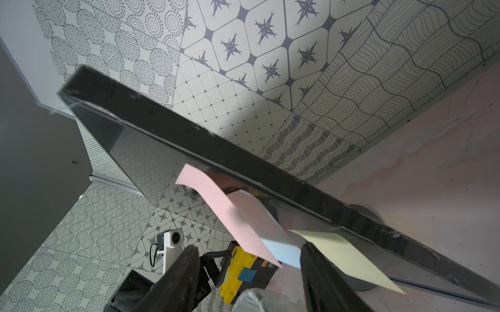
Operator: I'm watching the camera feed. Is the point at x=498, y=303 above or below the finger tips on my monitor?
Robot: below
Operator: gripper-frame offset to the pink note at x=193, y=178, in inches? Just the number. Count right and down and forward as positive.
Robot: -1.3, -1.2, 0.9
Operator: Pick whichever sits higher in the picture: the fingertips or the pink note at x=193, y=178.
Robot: the pink note at x=193, y=178
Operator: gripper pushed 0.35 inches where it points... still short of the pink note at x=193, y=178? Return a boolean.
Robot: true
